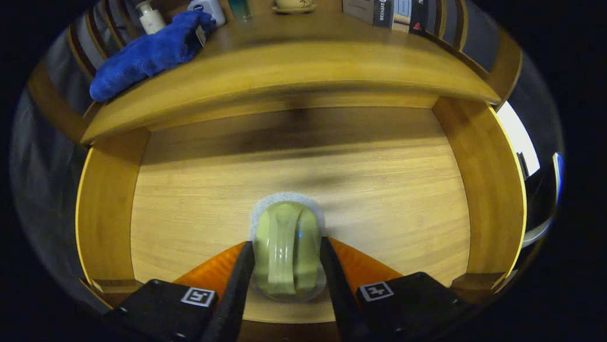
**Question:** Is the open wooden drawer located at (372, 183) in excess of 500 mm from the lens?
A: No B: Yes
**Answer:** A: No

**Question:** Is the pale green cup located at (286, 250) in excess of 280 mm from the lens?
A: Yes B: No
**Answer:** B: No

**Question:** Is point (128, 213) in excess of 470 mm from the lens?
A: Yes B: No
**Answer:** B: No

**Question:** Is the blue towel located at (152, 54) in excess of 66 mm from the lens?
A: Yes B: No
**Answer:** A: Yes

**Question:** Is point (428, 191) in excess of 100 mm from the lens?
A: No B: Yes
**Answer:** B: Yes

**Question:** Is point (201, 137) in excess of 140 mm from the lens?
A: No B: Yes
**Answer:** B: Yes

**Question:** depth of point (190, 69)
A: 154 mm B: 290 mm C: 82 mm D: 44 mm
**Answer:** A: 154 mm

